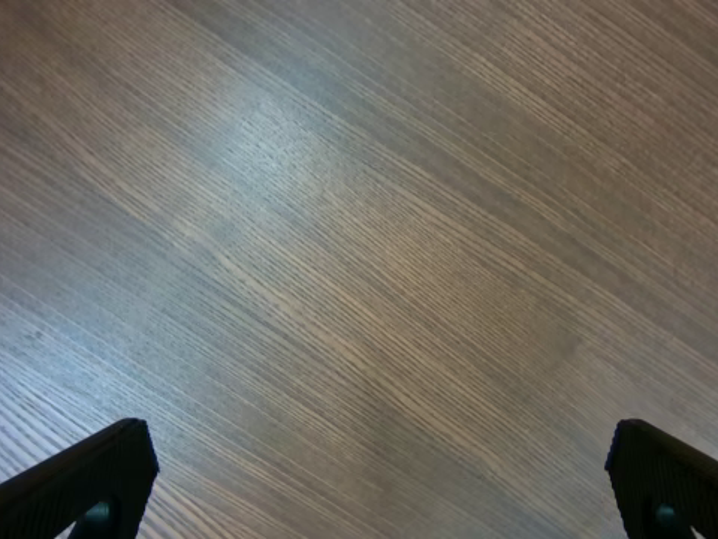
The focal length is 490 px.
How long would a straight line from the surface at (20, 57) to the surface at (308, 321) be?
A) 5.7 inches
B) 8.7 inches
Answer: B) 8.7 inches
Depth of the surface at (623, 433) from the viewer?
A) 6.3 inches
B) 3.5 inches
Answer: B) 3.5 inches
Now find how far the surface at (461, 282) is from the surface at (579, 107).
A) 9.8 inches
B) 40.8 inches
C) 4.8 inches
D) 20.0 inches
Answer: C) 4.8 inches
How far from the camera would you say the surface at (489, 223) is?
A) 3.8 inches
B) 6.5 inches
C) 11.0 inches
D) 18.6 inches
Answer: C) 11.0 inches
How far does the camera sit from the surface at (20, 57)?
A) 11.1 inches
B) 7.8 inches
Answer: A) 11.1 inches
